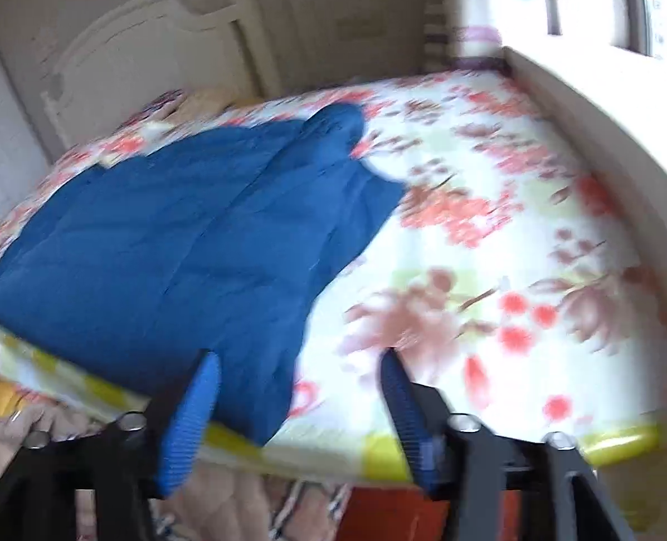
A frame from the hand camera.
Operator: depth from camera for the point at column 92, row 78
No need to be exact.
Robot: The point at column 92, row 78 has a depth from the camera of 128 cm.
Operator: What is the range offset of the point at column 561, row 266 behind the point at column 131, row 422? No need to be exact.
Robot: The point at column 561, row 266 sits deeper in the scene than the point at column 131, row 422, by 15 cm.
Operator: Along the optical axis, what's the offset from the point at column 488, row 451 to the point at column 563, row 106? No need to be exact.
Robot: Relative to the point at column 488, row 451, the point at column 563, row 106 is further back by 25 cm.
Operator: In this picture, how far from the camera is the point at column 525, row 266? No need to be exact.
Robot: The z-distance from the camera to the point at column 525, row 266 is 23 cm.
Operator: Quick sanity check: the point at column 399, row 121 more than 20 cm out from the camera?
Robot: yes
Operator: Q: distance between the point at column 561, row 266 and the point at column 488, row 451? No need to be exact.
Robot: Going straight from the point at column 561, row 266 to the point at column 488, row 451 covers 21 cm.
